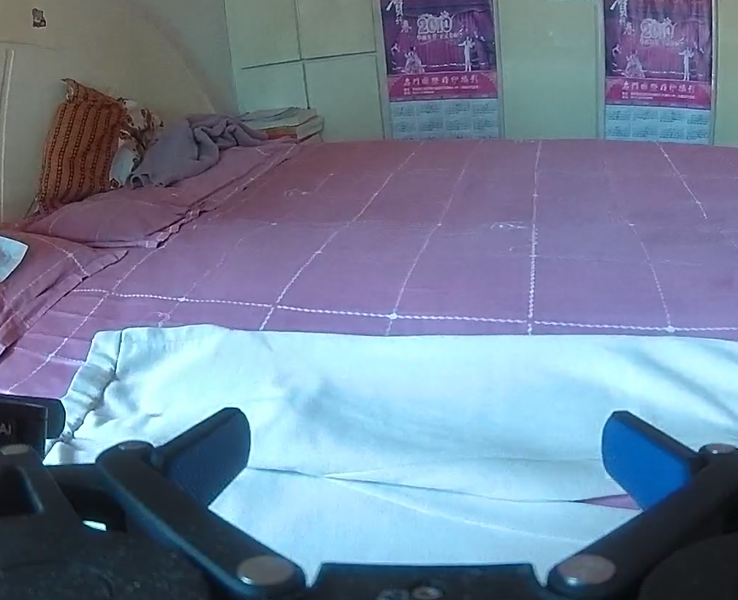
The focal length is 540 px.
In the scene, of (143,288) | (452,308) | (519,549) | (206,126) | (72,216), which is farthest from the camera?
(206,126)

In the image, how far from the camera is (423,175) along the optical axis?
1.127m

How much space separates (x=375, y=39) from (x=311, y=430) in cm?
163.2

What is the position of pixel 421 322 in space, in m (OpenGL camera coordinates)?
(0.061, -0.026, -0.634)

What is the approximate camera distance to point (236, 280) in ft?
2.649

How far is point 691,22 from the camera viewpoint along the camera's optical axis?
1.404 m

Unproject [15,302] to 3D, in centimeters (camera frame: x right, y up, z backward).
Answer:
(-58.2, -0.7, -75.7)

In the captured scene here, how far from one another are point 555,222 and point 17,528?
857 mm

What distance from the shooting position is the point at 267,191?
3.883 ft

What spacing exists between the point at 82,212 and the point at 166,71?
0.719m

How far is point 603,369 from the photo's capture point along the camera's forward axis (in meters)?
0.475

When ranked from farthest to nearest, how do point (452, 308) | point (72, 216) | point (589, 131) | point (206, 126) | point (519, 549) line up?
point (589, 131), point (206, 126), point (72, 216), point (452, 308), point (519, 549)

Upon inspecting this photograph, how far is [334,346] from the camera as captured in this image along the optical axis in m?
0.559

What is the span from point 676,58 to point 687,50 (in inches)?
1.96

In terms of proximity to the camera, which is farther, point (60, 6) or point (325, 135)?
point (325, 135)

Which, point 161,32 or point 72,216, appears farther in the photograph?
point 161,32

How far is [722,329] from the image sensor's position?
516 millimetres

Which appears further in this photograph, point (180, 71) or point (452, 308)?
point (180, 71)

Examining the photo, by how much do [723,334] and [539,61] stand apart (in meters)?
1.414

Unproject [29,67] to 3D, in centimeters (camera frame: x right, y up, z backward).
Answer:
(-81.2, 52.7, -100.9)

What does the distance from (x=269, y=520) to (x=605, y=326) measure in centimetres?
40.4

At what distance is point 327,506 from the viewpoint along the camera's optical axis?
0.407m

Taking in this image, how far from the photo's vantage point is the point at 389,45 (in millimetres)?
1748
